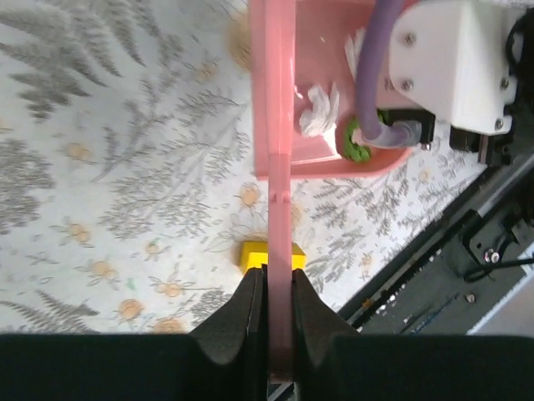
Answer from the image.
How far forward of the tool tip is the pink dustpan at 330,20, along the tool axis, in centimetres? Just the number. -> 23
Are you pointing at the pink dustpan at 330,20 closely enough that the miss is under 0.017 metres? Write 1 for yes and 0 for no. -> 0
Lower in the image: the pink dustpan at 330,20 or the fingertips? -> the fingertips
